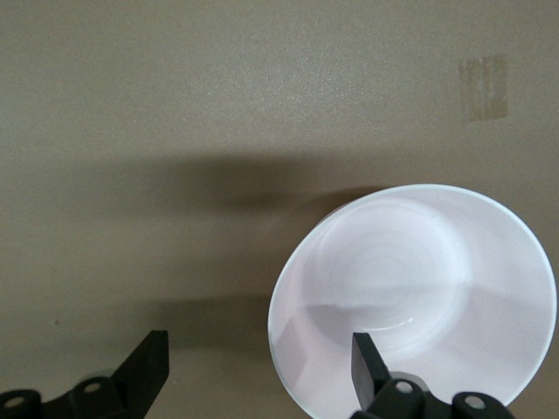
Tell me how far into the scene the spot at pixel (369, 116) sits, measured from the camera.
about 0.163 m
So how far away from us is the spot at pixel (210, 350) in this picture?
about 0.189 m
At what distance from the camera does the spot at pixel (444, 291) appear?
about 0.182 m
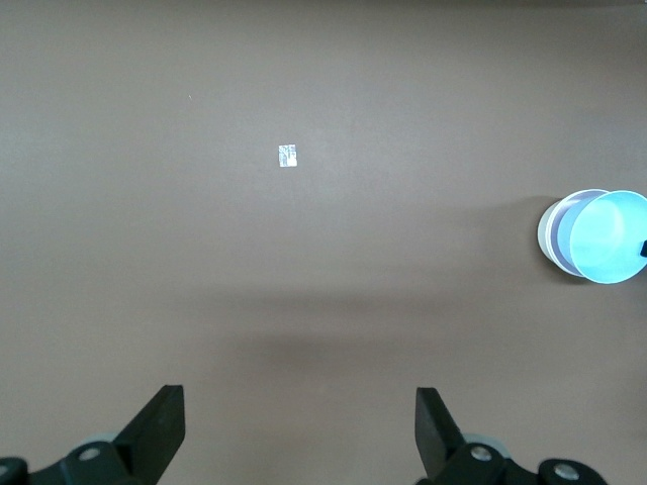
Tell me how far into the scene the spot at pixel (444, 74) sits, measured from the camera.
about 0.546 m
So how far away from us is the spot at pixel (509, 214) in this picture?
about 0.563 m
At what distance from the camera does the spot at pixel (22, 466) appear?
about 0.098 m
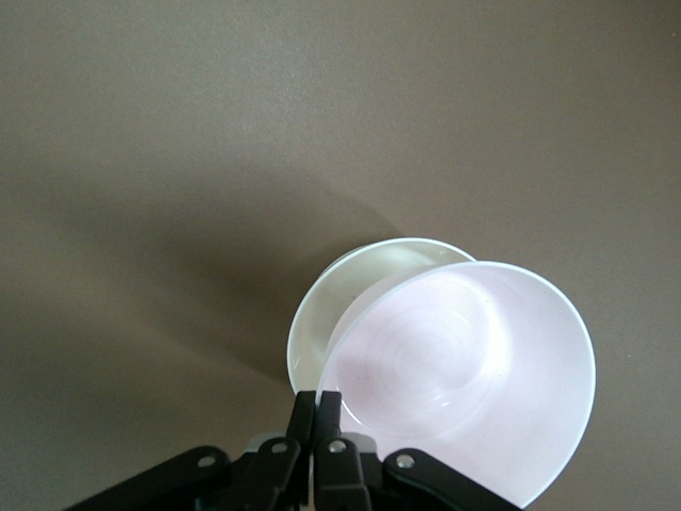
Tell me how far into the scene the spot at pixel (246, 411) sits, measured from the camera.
about 0.249 m
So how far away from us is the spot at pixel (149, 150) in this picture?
about 0.208 m
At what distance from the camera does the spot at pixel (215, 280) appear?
about 0.229 m
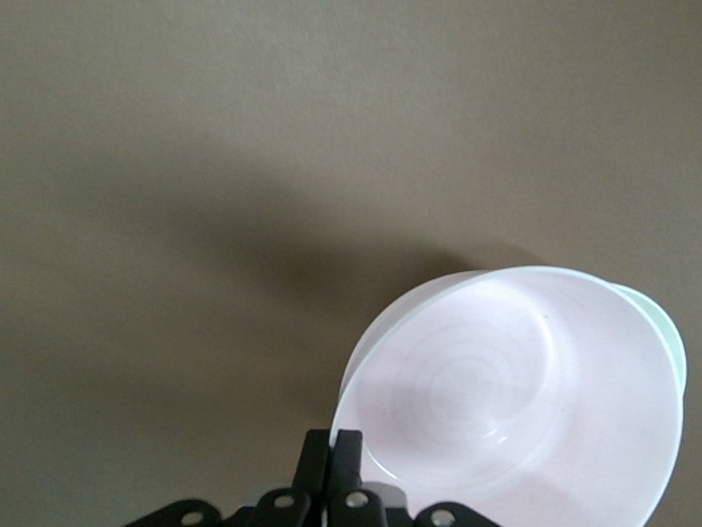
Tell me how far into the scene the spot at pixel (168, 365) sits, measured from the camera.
about 0.289 m
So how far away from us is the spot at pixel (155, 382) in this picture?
about 0.291 m
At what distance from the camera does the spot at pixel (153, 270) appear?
about 0.276 m
